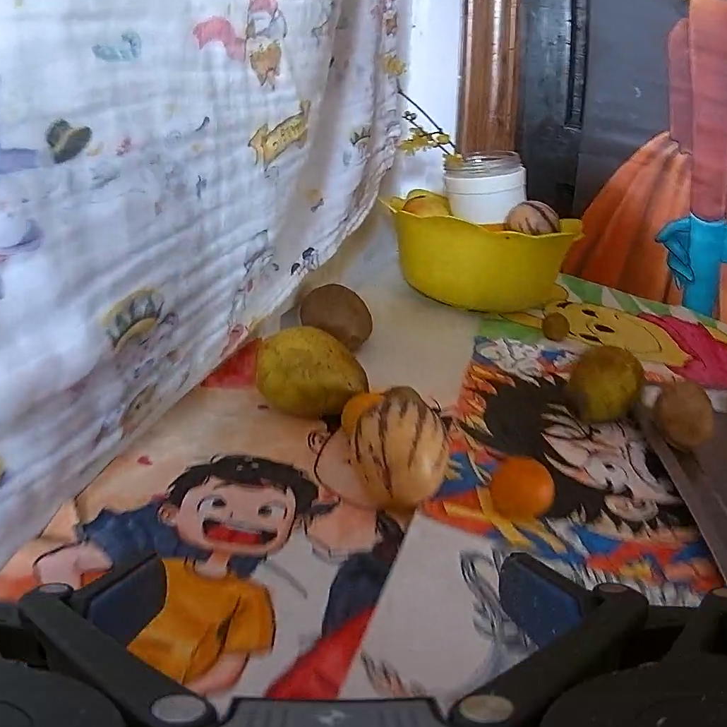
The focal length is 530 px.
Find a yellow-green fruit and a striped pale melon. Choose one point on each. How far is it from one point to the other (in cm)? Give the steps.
Yellow-green fruit: pixel (306, 377), depth ≈ 30.3 cm
Striped pale melon: pixel (399, 447), depth ≈ 23.5 cm
Offset in the image plane ≈ 5.9 cm
Depth offset = 30.3 - 23.5 = 6.8 cm
Distance = √(offset in the image plane² + depth offset²) = √(5.9² + 6.8²) = 9.0 cm
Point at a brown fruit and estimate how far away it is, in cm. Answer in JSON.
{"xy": [681, 413], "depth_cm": 29.3}
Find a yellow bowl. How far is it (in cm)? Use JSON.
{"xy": [476, 264], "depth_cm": 44.9}
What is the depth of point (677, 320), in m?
0.54
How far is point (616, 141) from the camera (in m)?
0.66
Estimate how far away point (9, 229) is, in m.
0.12
